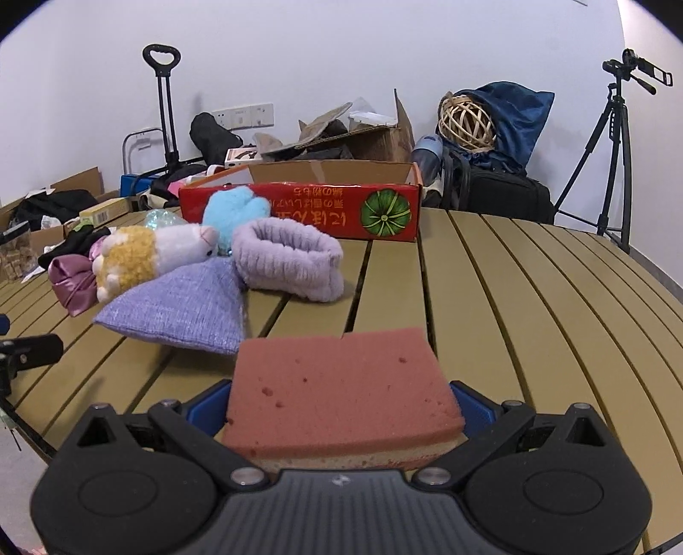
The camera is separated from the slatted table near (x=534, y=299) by 261 mm.
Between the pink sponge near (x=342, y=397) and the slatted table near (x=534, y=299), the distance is 233 mm.
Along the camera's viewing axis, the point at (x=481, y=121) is 740 mm out.
